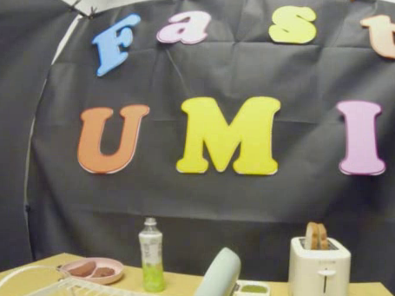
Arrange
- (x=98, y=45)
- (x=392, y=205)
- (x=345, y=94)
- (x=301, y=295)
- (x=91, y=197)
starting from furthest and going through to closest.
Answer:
(x=98, y=45), (x=91, y=197), (x=345, y=94), (x=392, y=205), (x=301, y=295)

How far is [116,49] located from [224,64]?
0.53 m

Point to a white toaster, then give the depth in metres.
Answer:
(320, 275), 0.447 metres

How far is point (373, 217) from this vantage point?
0.69 m

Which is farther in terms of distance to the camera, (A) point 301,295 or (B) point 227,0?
(B) point 227,0

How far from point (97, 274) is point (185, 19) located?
43.52 inches

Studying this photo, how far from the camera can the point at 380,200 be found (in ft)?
2.30

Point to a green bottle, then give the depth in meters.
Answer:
(152, 256), 0.647 meters

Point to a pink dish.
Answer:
(94,269)

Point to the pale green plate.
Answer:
[215, 280]

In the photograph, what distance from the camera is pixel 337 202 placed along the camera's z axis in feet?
2.42

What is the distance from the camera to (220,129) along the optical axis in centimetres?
90.6

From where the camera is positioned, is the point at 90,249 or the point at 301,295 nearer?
the point at 301,295

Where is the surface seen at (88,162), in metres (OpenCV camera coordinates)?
(-0.429, 0.040, 1.030)

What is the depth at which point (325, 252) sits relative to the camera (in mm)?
478

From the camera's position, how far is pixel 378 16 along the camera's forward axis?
861mm

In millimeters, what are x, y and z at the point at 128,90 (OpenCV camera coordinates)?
(-286, -266, 1058)

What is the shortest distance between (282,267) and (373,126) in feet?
1.96

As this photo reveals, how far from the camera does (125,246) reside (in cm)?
90.8

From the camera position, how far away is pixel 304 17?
941mm

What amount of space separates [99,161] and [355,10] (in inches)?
47.50
